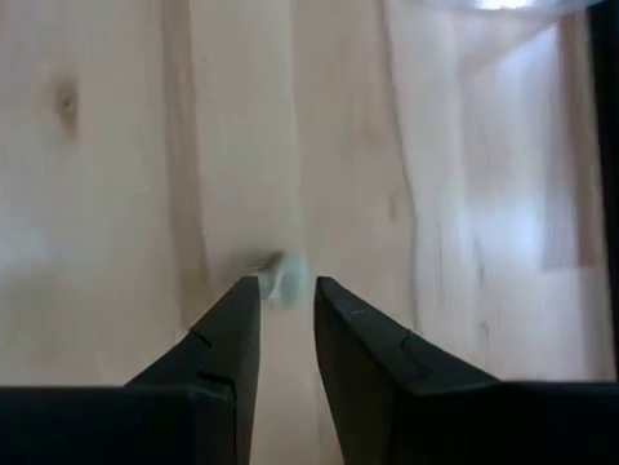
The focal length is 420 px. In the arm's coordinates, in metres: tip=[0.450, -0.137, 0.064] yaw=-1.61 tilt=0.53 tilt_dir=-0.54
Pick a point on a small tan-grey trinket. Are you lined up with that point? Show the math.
Small tan-grey trinket: at (285, 279)
Going straight down, the gripper lands at: (238, 290)
Error right in the image ≈ 0.014 m
Error up in the image ≈ 0.005 m
Image right, in the arm's axes = (cos(yaw), sin(yaw)) = (cos(-1.61), sin(-1.61)) = (-0.039, -0.999)
Image up, in the arm's axes = (-sin(yaw), cos(yaw)) = (0.999, -0.039)
Move = error right · image right + error up · image up = 0.014 · (-0.039, -0.999) + 0.005 · (0.999, -0.039) = (0.004, -0.014) m
New position = tip + move = (0.450, -0.137) + (0.004, -0.014) = (0.454, -0.151) m
Length of the move = √(0.004² + (-0.014)²) = 0.015 m
Lined up (within 0.02 m)? 0.015 < 0.02, so yes
